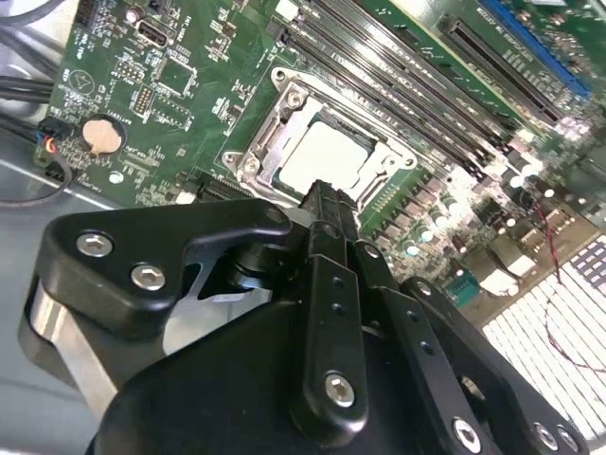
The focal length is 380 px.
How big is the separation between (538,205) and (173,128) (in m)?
0.227

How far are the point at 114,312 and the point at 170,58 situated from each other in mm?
164

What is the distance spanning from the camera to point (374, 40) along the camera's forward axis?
0.621ft

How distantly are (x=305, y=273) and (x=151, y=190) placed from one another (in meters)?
0.168

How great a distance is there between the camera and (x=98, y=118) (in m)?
0.200

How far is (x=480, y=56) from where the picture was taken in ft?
0.630

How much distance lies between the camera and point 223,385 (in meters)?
0.061

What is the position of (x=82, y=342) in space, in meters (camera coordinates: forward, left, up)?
(0.065, 0.038, -0.020)

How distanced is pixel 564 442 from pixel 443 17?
187mm

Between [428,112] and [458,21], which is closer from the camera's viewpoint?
[458,21]

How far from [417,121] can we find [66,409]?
21.5 cm

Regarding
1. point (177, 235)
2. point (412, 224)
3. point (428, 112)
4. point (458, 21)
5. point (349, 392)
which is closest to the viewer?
point (349, 392)

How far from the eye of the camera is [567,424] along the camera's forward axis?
83 mm

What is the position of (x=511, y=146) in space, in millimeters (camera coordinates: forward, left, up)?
(214, -121, 46)

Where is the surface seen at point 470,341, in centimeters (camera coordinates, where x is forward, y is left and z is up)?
(9.9, -4.5, -3.1)

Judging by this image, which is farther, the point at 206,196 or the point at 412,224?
the point at 412,224

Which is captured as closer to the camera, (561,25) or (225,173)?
(561,25)

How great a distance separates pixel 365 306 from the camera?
0.339 feet

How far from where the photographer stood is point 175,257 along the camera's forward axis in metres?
0.077

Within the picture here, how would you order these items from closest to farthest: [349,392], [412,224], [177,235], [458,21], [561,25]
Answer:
1. [349,392]
2. [177,235]
3. [561,25]
4. [458,21]
5. [412,224]

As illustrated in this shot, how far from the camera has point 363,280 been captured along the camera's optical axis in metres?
0.108

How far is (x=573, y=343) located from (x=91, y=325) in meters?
0.253

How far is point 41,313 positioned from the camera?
71 millimetres
